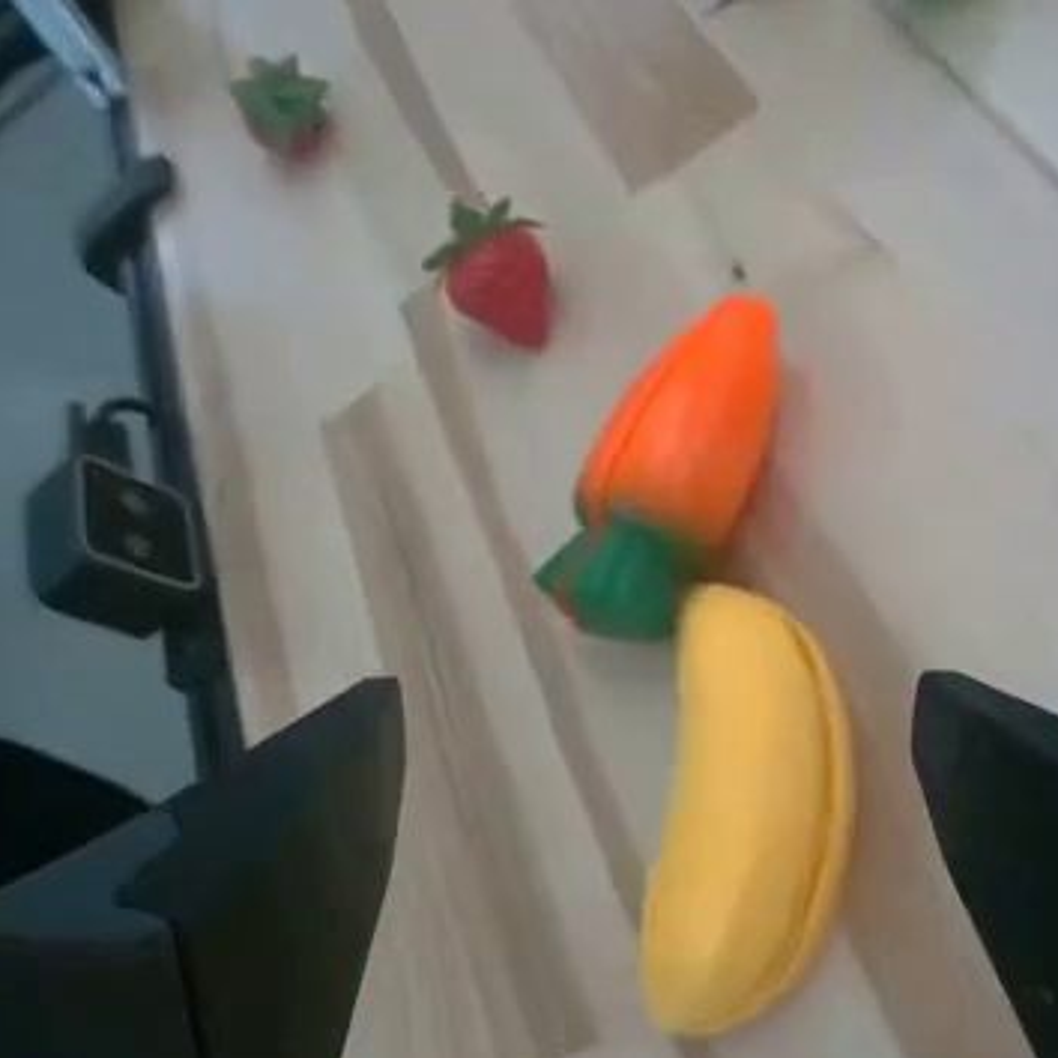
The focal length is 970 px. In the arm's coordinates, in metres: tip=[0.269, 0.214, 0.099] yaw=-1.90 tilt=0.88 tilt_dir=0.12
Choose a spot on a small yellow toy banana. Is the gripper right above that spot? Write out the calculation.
Small yellow toy banana: at (748, 871)
Where the gripper would land: (858, 818)
Gap right in the image ≈ -0.018 m
Gap up in the image ≈ -0.010 m
Image right, in the arm's axes = (cos(yaw), sin(yaw)) = (cos(-1.90), sin(-1.90)) = (-0.323, -0.946)
Image up, in the arm's axes = (-sin(yaw), cos(yaw)) = (0.946, -0.323)
Move = gap right × image right + gap up × image up = -0.018 × (-0.323, -0.946) + (-0.010) × (0.946, -0.323) = (-0.004, 0.020) m
New position = tip + move = (0.269, 0.214) + (-0.004, 0.020) = (0.265, 0.234) m
Distance to move = √((-0.004)² + 0.020²) = 0.02040 m
Lined up (within 0.02 m)? 0.02040 ≥ 0.02, so no
